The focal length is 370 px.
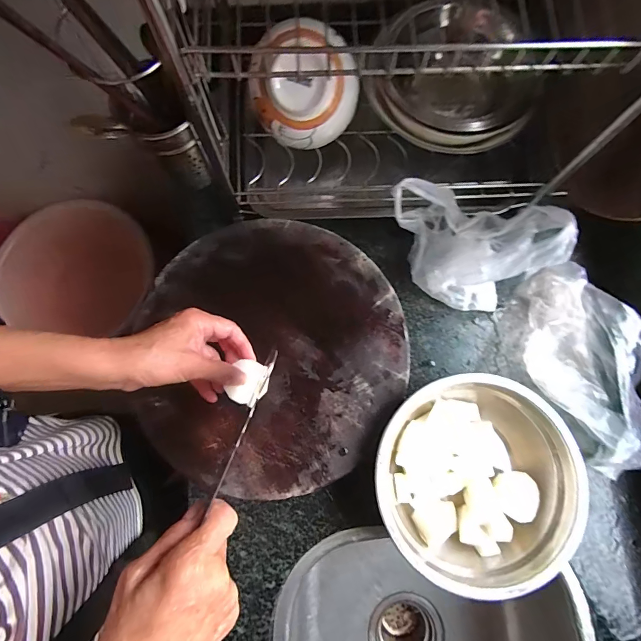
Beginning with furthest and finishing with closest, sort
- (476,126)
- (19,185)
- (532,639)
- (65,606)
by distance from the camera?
(19,185), (532,639), (476,126), (65,606)

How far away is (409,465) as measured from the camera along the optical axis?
1.372 ft

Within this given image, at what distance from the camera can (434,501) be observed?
0.411 m

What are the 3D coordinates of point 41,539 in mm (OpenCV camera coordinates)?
(-222, 174, 296)

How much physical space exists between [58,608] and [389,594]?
45.4 centimetres

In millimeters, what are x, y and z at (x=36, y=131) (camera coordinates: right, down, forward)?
(-574, -381, 752)

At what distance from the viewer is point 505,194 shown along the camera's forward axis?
0.457 m

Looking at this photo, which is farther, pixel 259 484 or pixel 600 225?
pixel 600 225

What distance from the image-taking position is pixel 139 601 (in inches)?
9.07

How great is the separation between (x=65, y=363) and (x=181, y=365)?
3.40 inches

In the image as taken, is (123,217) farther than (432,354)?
Yes

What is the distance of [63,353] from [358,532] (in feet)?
1.166

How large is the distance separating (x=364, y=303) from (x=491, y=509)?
26.5cm

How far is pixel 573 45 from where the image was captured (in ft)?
0.837

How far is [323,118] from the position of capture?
15.87 inches

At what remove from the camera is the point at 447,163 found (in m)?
0.532

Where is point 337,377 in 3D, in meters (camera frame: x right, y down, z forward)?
(0.019, 0.064, 0.418)

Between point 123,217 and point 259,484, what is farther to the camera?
point 123,217

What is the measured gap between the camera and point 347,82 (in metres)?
0.387

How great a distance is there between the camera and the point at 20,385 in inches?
11.77

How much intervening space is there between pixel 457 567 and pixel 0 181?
111.8cm

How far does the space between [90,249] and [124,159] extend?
10.17 inches

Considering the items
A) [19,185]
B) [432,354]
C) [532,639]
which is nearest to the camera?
[432,354]
